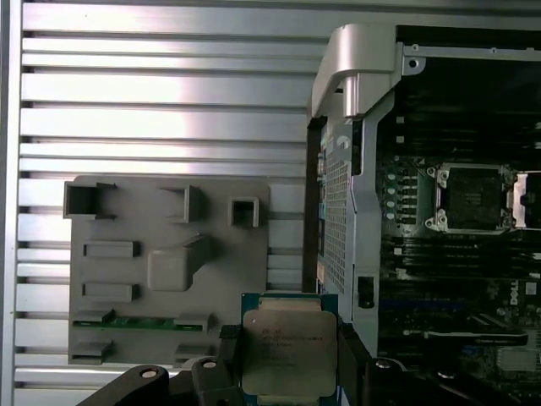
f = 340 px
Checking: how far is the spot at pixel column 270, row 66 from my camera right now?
37.9 centimeters
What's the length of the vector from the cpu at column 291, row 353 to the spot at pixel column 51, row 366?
36.3 centimeters
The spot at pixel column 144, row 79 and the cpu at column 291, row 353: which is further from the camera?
the spot at pixel column 144, row 79
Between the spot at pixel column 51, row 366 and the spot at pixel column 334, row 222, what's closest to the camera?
the spot at pixel column 334, row 222
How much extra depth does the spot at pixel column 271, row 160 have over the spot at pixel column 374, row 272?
17.1 centimeters
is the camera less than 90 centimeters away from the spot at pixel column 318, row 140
yep
